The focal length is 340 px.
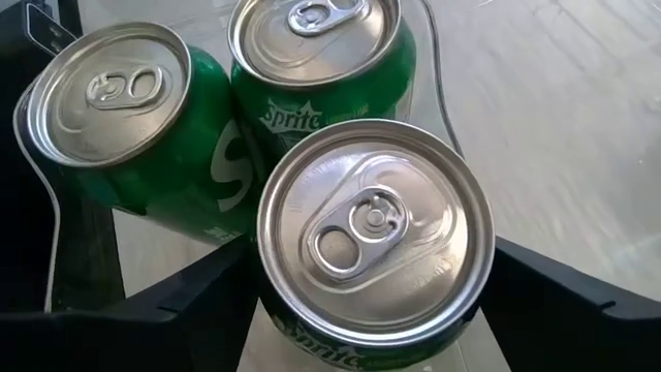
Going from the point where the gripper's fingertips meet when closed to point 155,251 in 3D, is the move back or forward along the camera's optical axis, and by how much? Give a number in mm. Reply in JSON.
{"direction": "forward", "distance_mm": 108}

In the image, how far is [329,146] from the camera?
86 millimetres

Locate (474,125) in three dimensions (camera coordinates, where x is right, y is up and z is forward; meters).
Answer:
(0.092, 0.041, 0.222)

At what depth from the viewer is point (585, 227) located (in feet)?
0.64

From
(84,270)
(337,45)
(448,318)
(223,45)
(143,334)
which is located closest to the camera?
(143,334)

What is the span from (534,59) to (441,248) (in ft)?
0.73

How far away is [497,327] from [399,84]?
7.4 cm

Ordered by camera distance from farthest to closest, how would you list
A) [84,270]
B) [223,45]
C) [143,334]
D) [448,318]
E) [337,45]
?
[223,45], [84,270], [337,45], [448,318], [143,334]

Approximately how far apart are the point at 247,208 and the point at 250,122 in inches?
1.54

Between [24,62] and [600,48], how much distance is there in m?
0.41

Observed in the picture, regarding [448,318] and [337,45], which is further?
[337,45]

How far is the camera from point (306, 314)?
0.07m

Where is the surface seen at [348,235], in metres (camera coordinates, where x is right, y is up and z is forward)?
(0.003, -0.011, 0.076)

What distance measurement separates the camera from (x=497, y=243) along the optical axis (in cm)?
9.1

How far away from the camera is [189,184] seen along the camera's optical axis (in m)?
0.11

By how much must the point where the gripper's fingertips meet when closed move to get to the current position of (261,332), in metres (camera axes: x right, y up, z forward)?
(-0.054, -0.066, 0.084)

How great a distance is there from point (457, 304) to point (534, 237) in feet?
0.50

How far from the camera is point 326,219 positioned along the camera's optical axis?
0.08 m

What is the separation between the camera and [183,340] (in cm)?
6.0

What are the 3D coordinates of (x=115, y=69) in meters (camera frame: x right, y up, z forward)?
(-0.069, 0.037, 0.104)

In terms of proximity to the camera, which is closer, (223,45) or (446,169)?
(446,169)

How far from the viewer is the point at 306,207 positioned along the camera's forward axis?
0.267ft

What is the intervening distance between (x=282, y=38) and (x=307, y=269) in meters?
0.07

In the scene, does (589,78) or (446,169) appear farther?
(589,78)

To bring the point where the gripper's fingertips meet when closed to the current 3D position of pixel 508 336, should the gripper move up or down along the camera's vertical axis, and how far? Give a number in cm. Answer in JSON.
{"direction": "down", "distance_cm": 1.9}

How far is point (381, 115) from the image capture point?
4.08 inches

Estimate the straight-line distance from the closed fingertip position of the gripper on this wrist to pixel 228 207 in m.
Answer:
0.06
